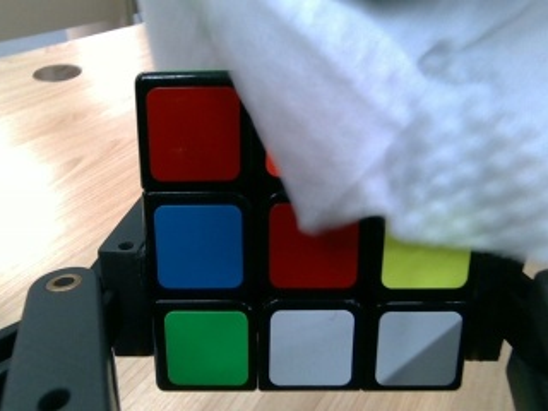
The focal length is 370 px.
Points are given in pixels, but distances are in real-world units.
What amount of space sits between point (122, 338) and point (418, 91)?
0.07 m

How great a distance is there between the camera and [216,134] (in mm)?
65

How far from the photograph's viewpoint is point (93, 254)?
0.685ft

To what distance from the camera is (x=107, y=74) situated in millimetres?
401

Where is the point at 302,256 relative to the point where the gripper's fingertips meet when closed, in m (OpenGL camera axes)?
(0.002, -0.008, 0.042)

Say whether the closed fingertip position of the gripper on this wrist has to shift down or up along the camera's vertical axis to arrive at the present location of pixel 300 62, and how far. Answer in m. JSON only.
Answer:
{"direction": "up", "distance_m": 0.029}

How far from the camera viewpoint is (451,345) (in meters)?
0.07

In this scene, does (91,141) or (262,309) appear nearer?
(262,309)

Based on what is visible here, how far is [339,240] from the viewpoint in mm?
70

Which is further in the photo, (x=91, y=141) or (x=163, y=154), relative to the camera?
(x=91, y=141)

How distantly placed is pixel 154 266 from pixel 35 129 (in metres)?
0.30

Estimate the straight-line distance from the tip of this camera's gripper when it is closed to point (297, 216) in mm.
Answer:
43

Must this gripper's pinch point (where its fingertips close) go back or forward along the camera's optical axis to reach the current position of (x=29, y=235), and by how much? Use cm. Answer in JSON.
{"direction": "forward", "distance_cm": 10.2}

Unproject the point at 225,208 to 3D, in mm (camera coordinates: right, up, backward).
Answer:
(-9, 0, -67)

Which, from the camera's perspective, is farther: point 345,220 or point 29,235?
point 29,235

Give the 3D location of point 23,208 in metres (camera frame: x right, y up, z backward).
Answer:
(-0.163, -0.002, -0.232)

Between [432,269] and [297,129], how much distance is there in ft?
0.12

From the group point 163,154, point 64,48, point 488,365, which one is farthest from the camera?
point 64,48

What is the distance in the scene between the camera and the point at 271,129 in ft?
0.21

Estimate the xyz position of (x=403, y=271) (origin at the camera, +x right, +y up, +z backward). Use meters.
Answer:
(0.024, -0.012, -0.071)

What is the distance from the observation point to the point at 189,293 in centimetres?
7.0

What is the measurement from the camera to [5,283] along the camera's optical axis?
0.19 m

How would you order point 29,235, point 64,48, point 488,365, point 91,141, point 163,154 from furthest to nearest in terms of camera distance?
point 64,48
point 91,141
point 29,235
point 488,365
point 163,154

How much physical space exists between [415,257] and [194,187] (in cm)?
4.3

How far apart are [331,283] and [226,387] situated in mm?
30

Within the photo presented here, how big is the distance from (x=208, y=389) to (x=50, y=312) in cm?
3.4

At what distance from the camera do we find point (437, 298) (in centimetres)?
7.2
